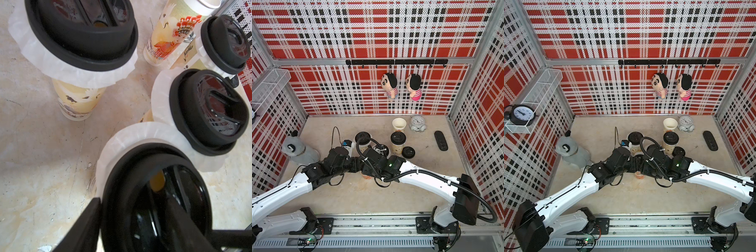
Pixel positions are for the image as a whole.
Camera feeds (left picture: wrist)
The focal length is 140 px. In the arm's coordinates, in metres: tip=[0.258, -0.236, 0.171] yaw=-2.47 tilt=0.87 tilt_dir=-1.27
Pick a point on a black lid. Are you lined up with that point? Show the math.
Black lid: at (155, 196)
Spot straight below the gripper: (132, 205)
Error right in the image ≈ 0.009 m
Error up in the image ≈ 0.005 m
Image right, in the arm's axes = (cos(yaw), sin(yaw)) = (cos(-2.47), sin(-2.47)) = (-0.783, -0.622)
Image up, in the arm's axes = (-sin(yaw), cos(yaw)) = (0.622, -0.783)
Move = error right × image right + error up × image up = 0.009 × (-0.783, -0.622) + 0.005 × (0.622, -0.783) = (-0.004, -0.010) m
Goal = tip + move = (0.258, -0.236) + (-0.004, -0.010) = (0.254, -0.246) m
Length of the move = √((-0.004)² + (-0.010)²) = 0.011 m
Lined up (within 0.02 m)? 0.011 < 0.02, so yes
